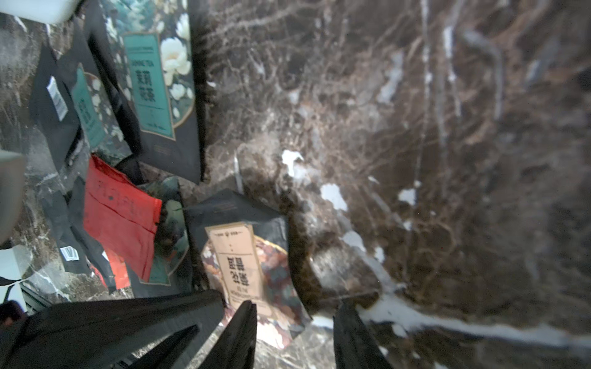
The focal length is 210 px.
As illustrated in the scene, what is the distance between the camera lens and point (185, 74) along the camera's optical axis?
101 mm

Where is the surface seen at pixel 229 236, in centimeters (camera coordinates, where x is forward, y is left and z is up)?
(10.8, 3.3, -2.3)

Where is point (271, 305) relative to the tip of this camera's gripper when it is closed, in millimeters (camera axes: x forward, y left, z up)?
(6, 11, -3)

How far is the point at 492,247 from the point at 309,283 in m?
0.071

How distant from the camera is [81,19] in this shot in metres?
0.146

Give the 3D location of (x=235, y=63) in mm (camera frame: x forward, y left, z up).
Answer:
(99, 27, 56)

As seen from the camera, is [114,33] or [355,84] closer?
[355,84]

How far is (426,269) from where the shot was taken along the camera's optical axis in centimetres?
7.7

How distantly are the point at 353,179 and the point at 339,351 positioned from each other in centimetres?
6.4

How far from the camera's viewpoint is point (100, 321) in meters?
0.084

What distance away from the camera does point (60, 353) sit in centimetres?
7.2

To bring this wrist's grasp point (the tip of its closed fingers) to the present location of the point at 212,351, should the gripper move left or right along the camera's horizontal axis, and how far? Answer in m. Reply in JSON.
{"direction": "left", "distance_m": 0.025}

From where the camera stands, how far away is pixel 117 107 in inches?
5.86

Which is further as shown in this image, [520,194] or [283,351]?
[283,351]

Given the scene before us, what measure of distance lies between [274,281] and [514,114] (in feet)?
0.336

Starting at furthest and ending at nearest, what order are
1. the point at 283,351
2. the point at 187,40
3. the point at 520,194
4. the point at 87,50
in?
the point at 87,50 > the point at 283,351 > the point at 187,40 > the point at 520,194

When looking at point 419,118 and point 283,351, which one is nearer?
point 419,118

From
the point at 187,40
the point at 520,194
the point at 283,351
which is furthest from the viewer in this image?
the point at 283,351

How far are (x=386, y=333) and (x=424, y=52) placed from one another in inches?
3.97

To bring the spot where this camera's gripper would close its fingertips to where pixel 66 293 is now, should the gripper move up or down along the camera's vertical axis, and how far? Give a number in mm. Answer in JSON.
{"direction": "down", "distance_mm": 87}

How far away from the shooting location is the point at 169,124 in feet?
0.383

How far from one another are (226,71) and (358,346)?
0.392 feet

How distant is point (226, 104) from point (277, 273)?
0.083m

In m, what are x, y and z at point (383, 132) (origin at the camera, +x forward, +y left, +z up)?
(0.076, -0.033, 0.019)

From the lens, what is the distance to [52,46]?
182 mm

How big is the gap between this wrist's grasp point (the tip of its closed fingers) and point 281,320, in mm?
11

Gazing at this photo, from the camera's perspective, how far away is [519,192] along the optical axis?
6.2cm
